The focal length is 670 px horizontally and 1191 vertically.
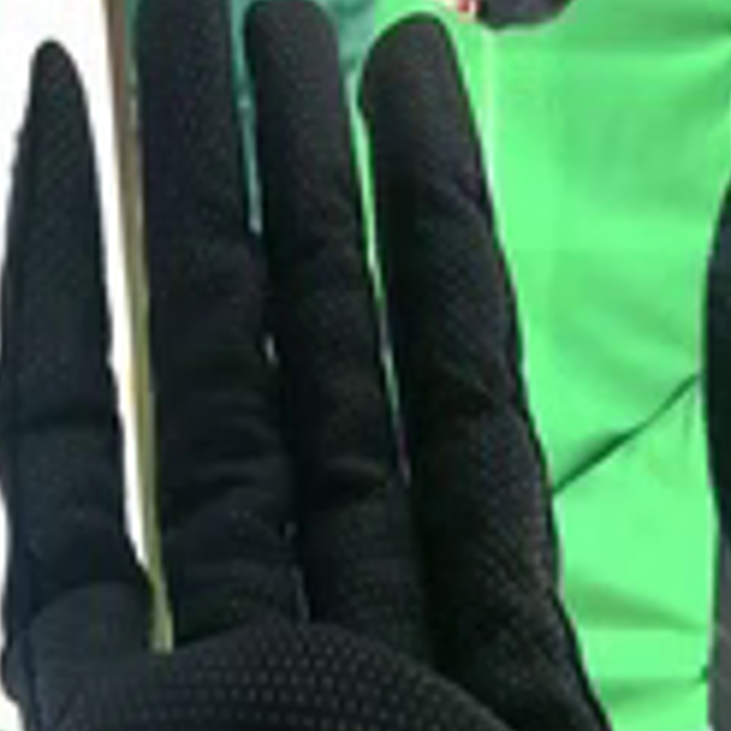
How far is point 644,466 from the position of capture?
3.665 feet

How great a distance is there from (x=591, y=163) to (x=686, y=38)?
165mm

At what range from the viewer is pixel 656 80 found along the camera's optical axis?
3.407ft

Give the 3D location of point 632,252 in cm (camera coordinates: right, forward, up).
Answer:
(39.7, 106.4, 9.5)

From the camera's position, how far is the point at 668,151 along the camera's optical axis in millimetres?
1051

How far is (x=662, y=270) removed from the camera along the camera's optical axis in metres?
1.073

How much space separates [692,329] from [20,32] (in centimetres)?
104.1

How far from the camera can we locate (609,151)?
1.042 m

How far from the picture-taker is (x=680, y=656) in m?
1.190

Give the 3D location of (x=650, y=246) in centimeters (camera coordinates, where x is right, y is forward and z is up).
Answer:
(42.3, 106.5, 10.0)

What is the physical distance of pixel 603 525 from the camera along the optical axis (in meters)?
1.118

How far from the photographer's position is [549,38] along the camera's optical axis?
1.019m

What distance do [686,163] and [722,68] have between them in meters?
0.089

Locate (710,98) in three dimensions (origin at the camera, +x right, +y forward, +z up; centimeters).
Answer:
(50.0, 105.1, 22.0)

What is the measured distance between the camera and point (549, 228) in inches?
41.25
